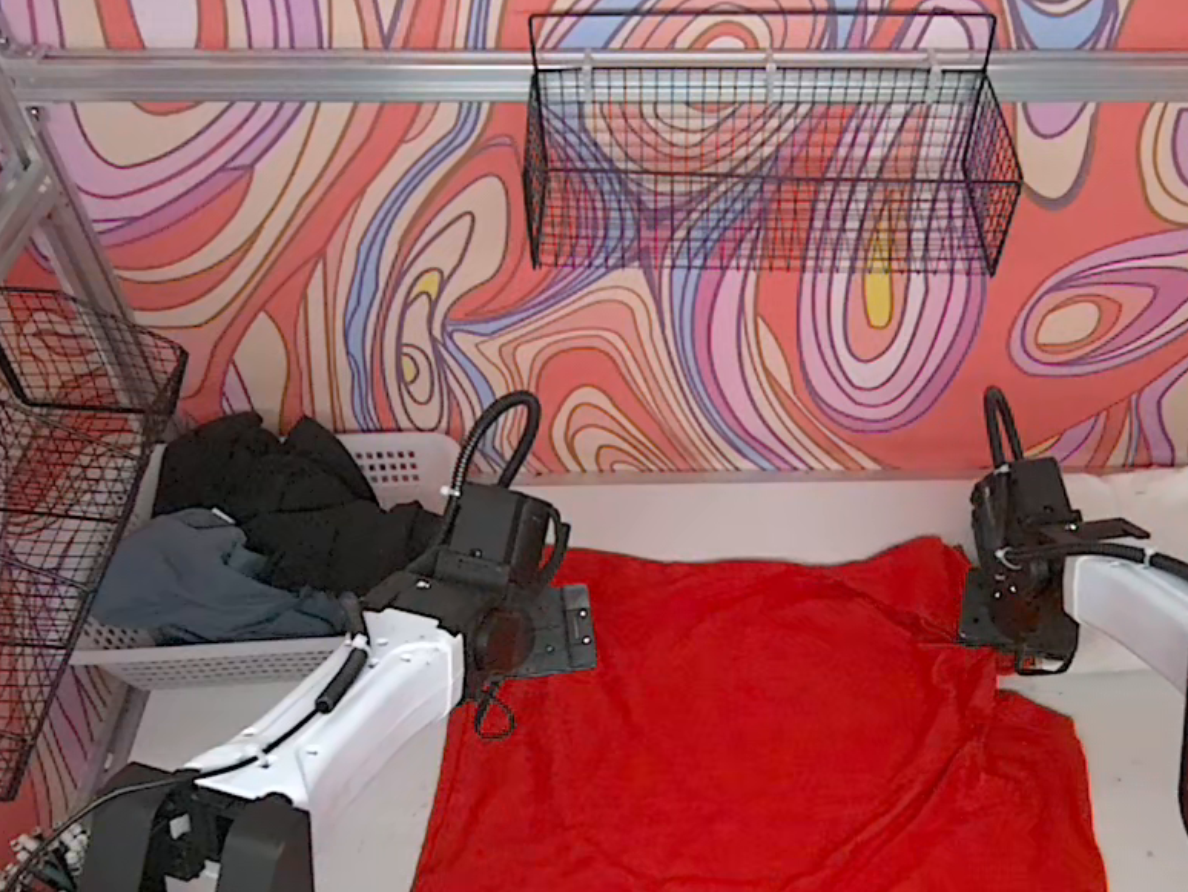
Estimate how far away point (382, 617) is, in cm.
64.9
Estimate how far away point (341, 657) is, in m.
0.607
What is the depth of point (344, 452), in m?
1.136
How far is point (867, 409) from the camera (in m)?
1.230
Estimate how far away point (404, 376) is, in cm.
118.9
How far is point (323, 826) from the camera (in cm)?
54.4
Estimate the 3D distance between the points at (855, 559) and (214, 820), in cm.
77.8
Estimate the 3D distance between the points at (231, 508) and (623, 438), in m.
0.417
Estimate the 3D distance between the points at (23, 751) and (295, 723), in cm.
23.2
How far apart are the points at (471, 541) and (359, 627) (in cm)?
12.5
